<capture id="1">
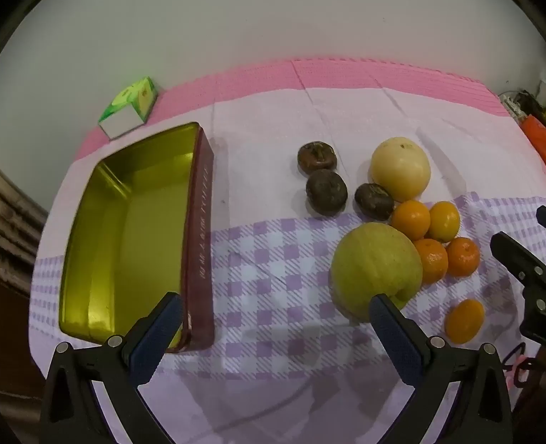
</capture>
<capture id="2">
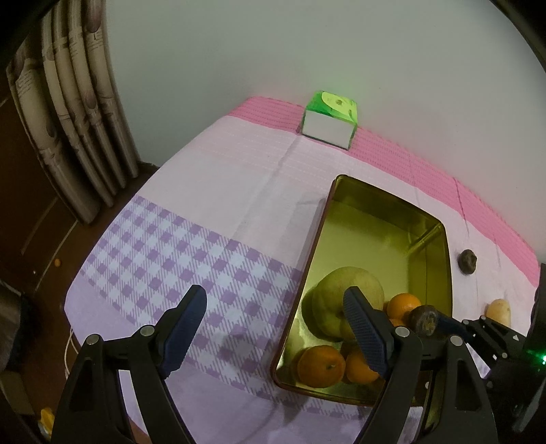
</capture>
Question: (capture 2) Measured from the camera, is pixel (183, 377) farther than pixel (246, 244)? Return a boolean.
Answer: False

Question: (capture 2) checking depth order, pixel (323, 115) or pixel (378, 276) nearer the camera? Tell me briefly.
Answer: Pixel (378, 276), I think.

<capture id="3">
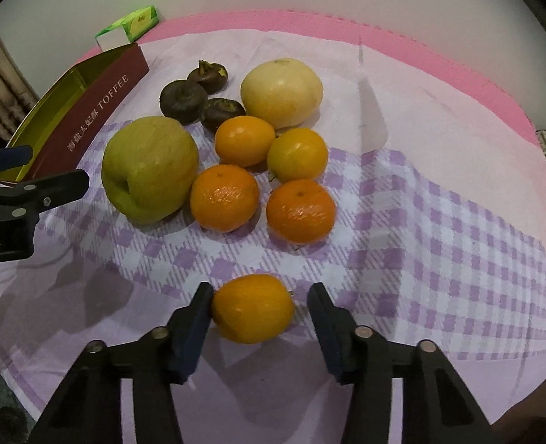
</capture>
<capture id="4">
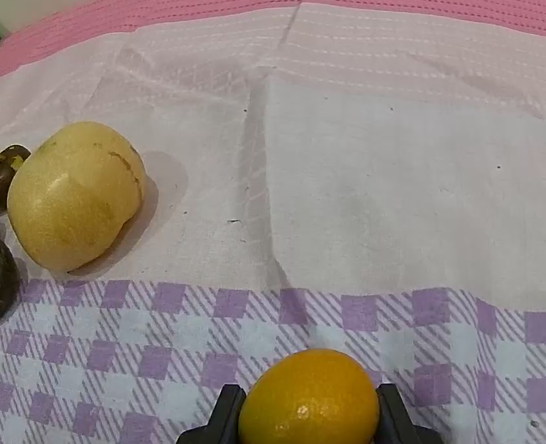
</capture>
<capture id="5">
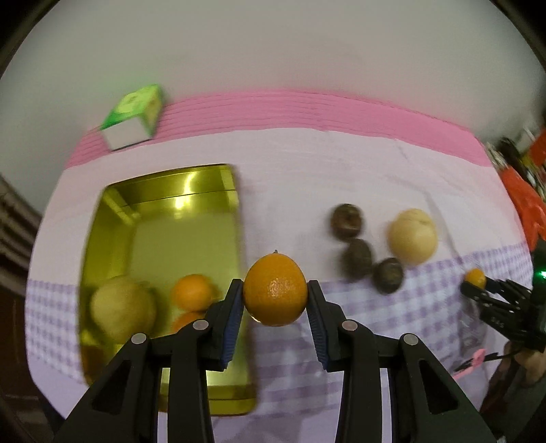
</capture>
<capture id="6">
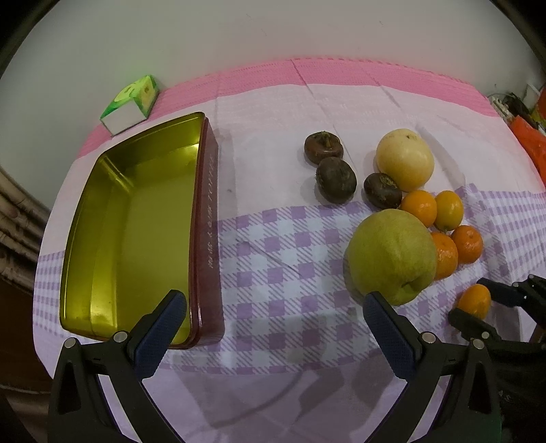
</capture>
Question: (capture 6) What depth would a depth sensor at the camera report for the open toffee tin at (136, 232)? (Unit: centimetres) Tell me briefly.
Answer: Roughly 19.3 cm.

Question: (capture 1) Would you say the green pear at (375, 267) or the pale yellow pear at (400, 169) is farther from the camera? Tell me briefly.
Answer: The pale yellow pear is the more distant one.

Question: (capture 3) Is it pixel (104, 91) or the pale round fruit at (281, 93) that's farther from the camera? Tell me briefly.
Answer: Farther: pixel (104, 91)

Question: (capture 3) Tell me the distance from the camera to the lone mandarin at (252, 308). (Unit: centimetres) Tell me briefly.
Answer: Somewhere near 9.5 cm.

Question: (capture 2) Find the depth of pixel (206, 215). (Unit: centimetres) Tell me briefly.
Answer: About 23.7 cm.

